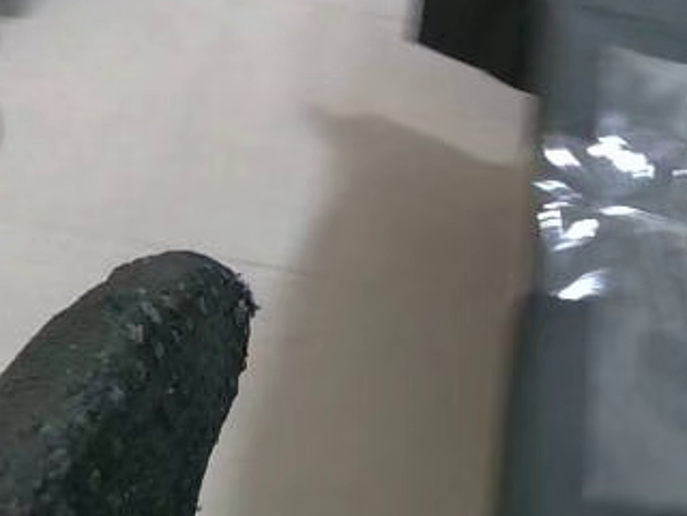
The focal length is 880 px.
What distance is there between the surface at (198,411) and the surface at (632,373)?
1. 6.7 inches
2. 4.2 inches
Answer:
1. 6.7 inches
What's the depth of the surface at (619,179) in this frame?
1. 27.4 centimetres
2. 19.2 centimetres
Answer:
1. 27.4 centimetres
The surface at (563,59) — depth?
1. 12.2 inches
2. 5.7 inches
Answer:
1. 12.2 inches
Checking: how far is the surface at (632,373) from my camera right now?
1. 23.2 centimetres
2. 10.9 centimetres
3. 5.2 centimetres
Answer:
1. 23.2 centimetres
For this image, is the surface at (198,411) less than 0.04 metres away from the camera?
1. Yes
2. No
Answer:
2. No
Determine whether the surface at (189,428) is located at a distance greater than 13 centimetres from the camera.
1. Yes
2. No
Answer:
2. No
